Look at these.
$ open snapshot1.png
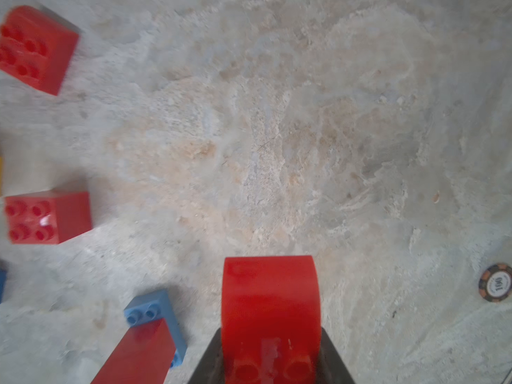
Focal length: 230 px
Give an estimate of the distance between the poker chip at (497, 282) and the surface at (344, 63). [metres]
Measured point to point, the poker chip at (497, 282) and the surface at (344, 63) are 0.27 metres apart.
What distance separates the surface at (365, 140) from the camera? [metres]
From where the picture was taken, the surface at (365, 140) is about 0.21 metres away.
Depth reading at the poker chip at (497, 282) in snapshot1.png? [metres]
The poker chip at (497, 282) in snapshot1.png sits 0.23 metres from the camera.
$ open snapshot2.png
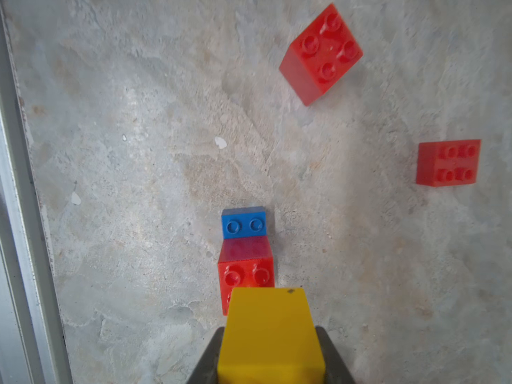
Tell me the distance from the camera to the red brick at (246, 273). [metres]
In this image, the depth of the red brick at (246, 273) is roughly 0.14 metres.
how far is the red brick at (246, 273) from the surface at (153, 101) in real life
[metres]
From the surface at (153, 101) to the red brick at (246, 273) it is 0.13 metres.
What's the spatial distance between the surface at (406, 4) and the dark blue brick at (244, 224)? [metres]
distance from the surface at (406, 4) to the dark blue brick at (244, 224) is roughly 0.19 metres
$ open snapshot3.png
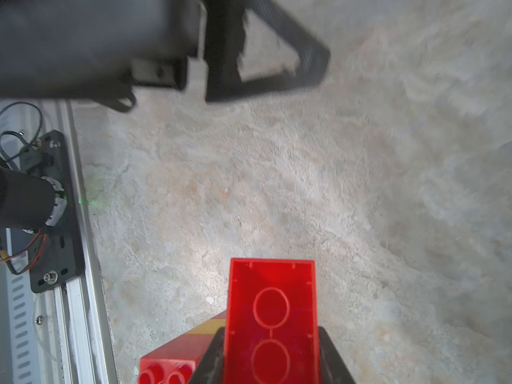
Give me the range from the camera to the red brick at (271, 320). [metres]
The distance from the camera to the red brick at (271, 320) is 0.08 metres.
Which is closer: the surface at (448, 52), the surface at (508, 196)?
Of the surface at (448, 52) and the surface at (508, 196), the shallower in depth is the surface at (508, 196).
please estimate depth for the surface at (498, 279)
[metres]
The distance from the camera to the surface at (498, 279) comes out to 0.19 metres.
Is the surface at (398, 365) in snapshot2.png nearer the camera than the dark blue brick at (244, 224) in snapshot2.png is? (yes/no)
no
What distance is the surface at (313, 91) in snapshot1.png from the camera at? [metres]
The scene depth at the surface at (313, 91) in snapshot1.png is 0.21 metres.
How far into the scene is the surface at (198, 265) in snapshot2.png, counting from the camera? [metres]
In camera coordinates, the surface at (198, 265) in snapshot2.png has a depth of 0.19 metres.
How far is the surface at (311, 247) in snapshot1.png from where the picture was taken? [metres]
The surface at (311, 247) in snapshot1.png lies at roughly 0.22 metres from the camera.
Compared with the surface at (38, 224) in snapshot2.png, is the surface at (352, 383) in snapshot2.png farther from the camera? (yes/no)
no
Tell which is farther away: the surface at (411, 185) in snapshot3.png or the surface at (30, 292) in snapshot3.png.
Of the surface at (411, 185) in snapshot3.png and the surface at (30, 292) in snapshot3.png, the camera is farther from the surface at (30, 292) in snapshot3.png.
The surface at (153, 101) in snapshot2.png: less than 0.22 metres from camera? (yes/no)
yes
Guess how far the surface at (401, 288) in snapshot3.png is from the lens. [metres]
The range from the camera to the surface at (401, 288) in snapshot3.png is 0.21 metres.
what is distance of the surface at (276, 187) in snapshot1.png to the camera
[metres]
The depth of the surface at (276, 187) in snapshot1.png is 0.22 metres.
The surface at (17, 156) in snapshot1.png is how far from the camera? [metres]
The photo places the surface at (17, 156) in snapshot1.png at a depth of 0.21 metres.
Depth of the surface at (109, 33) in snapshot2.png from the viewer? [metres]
The surface at (109, 33) in snapshot2.png sits 0.16 metres from the camera.
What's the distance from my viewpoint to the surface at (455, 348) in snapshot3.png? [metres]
The surface at (455, 348) in snapshot3.png has a depth from the camera of 0.18 metres.
